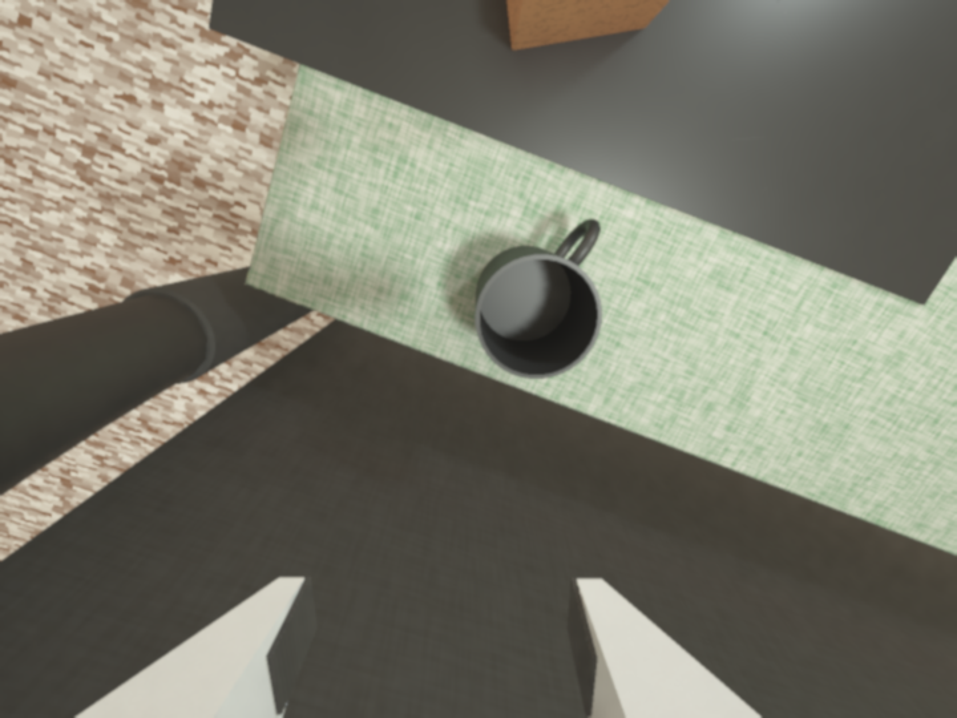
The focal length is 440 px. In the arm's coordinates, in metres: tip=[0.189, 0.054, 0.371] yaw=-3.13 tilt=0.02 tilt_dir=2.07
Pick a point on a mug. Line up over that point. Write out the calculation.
Mug: pixel (540, 306)
Spot straight below the gripper: (466, 324)
Gap right in the picture ≈ 0.068 m
Gap up in the picture ≈ 0.019 m
Picture right, in the arm's axes = (cos(yaw), sin(yaw)) = (cos(-3.13), sin(-3.13)) = (-1.000, -0.012)
Picture up, in the arm's axes = (-sin(yaw), cos(yaw)) = (0.012, -1.000)
Move = gap right × picture right + gap up × picture up = 0.068 × (-1.000, -0.012) + 0.019 × (0.012, -1.000) = (-0.068, -0.020) m
New position = tip + move = (0.189, 0.054) + (-0.068, -0.020) = (0.121, 0.034) m
Length of the move = √((-0.068)² + (-0.020)²) = 0.071 m
Lined up already (within 0.02 m)? 0.071 ≥ 0.02, so no
